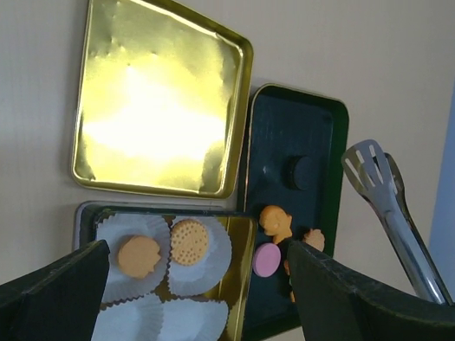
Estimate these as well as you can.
In a Ken Burns effect going from the tan cookie at (190, 237) to the pink cookie at (267, 257), does the view drift right or left?
right
If a pan meant to centre the paper cup at (126, 330) went the wrong way, which edge of the view would the paper cup at (126, 330) drift toward, left or right?
left
Which side of the pink cookie at (267, 257), left or right in the camera view, faces away from the paper cup at (126, 330)?
right
Sorting the pink cookie at (267, 257) and the paper cup at (126, 330) by pixel row counted from the top, smallest first, which ends up first in the list: the pink cookie at (267, 257) or the paper cup at (126, 330)?
the pink cookie
